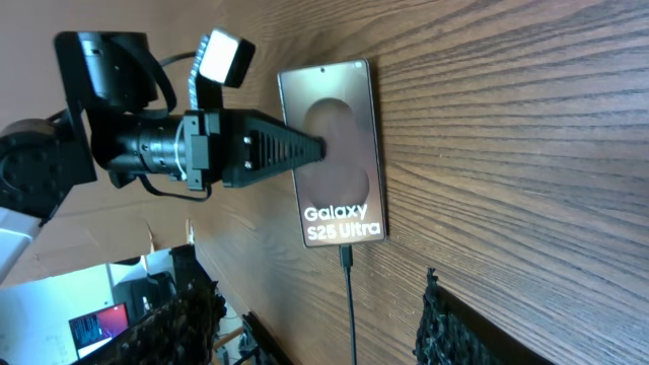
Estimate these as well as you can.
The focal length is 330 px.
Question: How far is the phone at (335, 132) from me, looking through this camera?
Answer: ~29.0 centimetres.

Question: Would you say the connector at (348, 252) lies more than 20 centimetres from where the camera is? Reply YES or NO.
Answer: YES.

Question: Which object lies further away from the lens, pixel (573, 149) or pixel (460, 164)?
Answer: Pixel (460, 164).

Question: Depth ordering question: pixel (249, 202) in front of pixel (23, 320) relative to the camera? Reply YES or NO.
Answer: YES.

